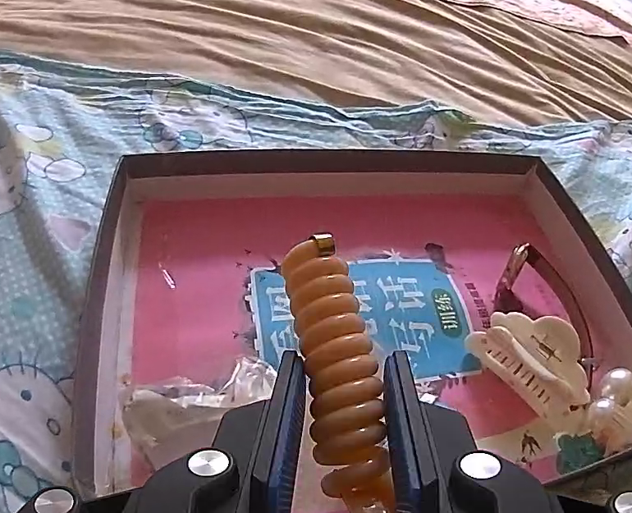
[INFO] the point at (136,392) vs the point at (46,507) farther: the point at (136,392)
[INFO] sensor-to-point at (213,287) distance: 28.3 centimetres
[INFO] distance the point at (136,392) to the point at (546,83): 53.4 centimetres
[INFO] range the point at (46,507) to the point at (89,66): 46.5 centimetres
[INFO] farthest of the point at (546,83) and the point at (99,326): the point at (546,83)
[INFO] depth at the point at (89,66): 43.5 centimetres
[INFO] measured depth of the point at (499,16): 64.4 centimetres
